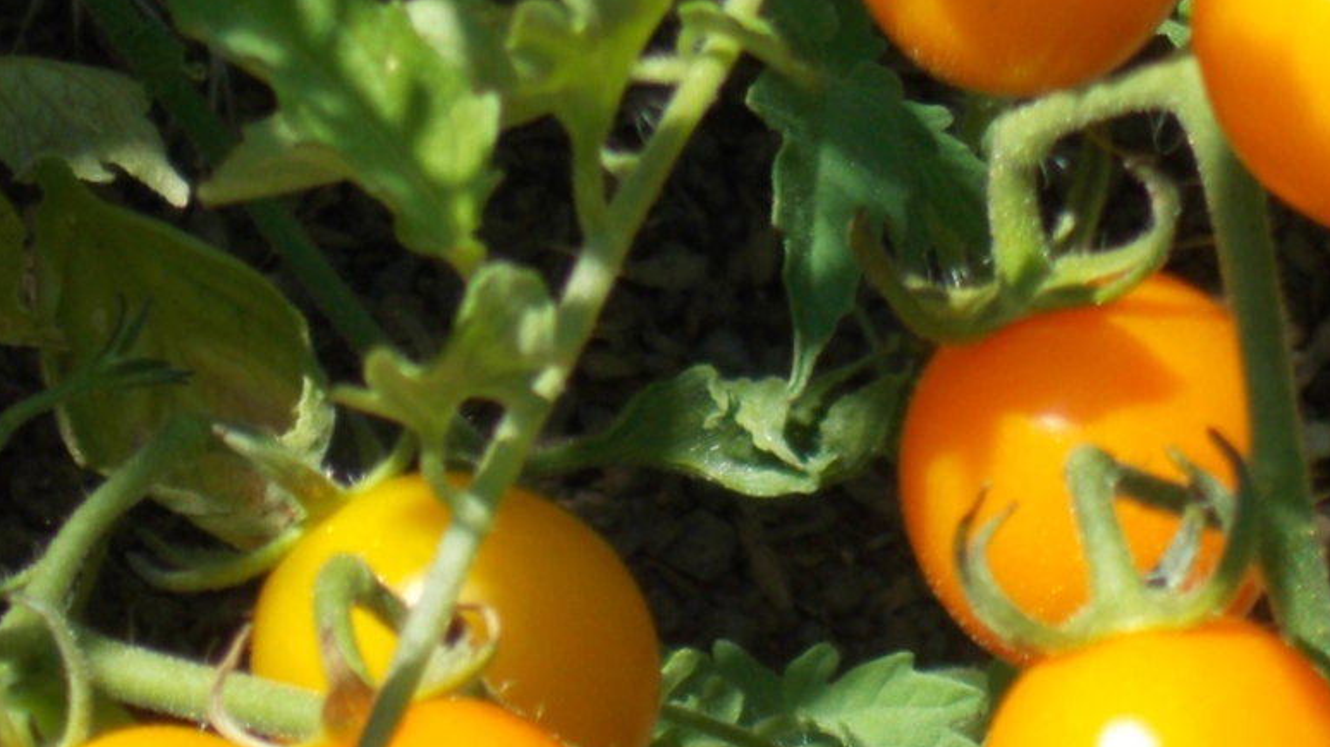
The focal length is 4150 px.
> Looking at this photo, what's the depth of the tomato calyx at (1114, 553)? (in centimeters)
Approximately 27.7cm
